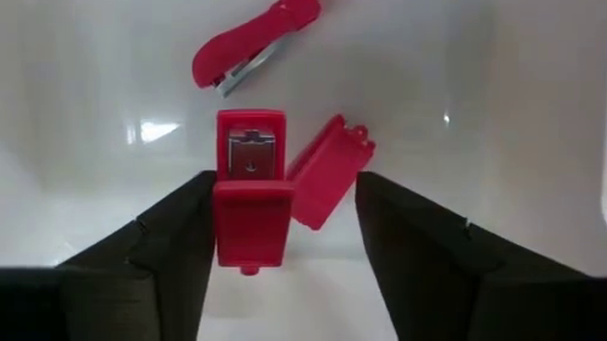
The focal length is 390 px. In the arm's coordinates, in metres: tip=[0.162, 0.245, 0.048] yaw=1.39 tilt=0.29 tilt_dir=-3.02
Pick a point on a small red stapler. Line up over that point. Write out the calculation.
Small red stapler: at (249, 190)
Going straight down, the gripper lands at: (287, 195)
Error right in the image ≈ -0.009 m
Error up in the image ≈ 0.004 m
Image right, in the arm's axes = (cos(yaw), sin(yaw)) = (cos(1.39), sin(1.39)) = (0.180, 0.984)
Image up, in the arm's axes = (-sin(yaw), cos(yaw)) = (-0.984, 0.180)
Move = error right * image right + error up * image up = -0.009 * (0.180, 0.984) + 0.004 * (-0.984, 0.180) = (-0.006, -0.008) m
Target = tip + move = (0.162, 0.245) + (-0.006, -0.008) = (0.156, 0.237) m
Length of the move = sqrt((-0.006)^2 + (-0.008)^2) = 0.010 m
Lined up to begin with (within 0.02 m)? 0.010 < 0.02, so yes
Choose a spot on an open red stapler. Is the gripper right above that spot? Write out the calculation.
Open red stapler: at (226, 210)
Going straight down, the gripper lands at: (287, 195)
Error right in the image ≈ -0.014 m
Error up in the image ≈ -0.001 m
Image right, in the arm's axes = (cos(yaw), sin(yaw)) = (cos(1.39), sin(1.39)) = (0.180, 0.984)
Image up, in the arm's axes = (-sin(yaw), cos(yaw)) = (-0.984, 0.180)
Move = error right * image right + error up * image up = -0.014 * (0.180, 0.984) + (-0.001) * (-0.984, 0.180) = (-0.002, -0.014) m
Target = tip + move = (0.162, 0.245) + (-0.002, -0.014) = (0.160, 0.231) m
Length of the move = sqrt((-0.002)^2 + (-0.014)^2) = 0.014 m
Lined up (within 0.02 m)? 0.014 < 0.02, so yes
